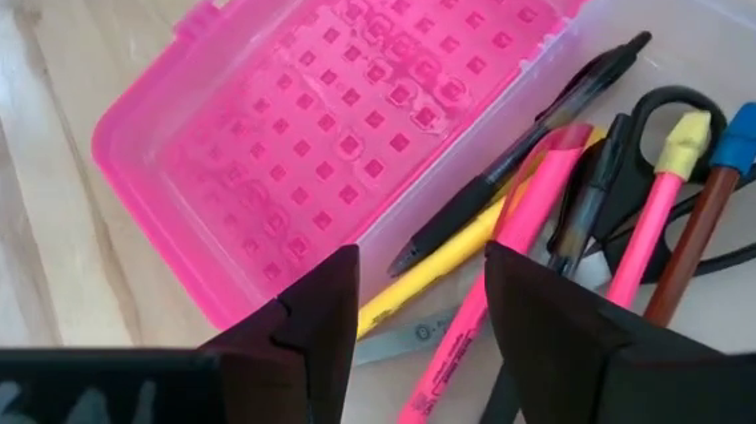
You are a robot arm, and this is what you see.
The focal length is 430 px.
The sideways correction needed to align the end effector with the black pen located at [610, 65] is 3.1 in right.
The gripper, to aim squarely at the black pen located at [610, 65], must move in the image up.
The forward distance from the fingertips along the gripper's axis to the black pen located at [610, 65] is 3.1 in.
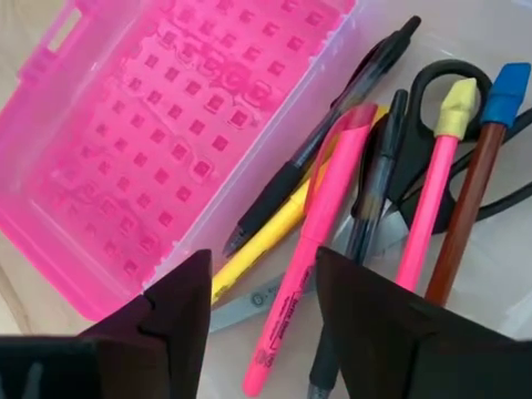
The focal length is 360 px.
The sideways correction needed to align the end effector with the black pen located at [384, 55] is 2.3 in right.
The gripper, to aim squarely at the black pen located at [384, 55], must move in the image up.
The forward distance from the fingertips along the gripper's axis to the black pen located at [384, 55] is 3.1 in.
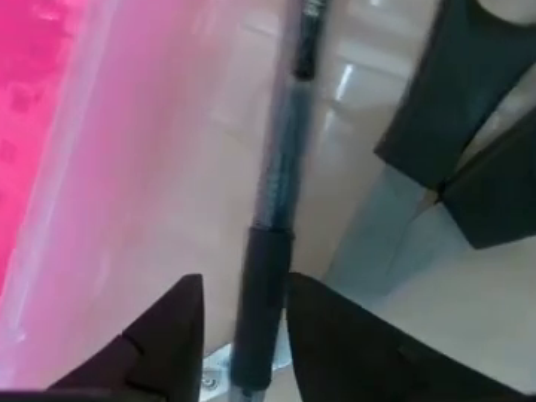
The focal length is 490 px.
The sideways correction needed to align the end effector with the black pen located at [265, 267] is 0.2 in right.
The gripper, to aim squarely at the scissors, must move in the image up.
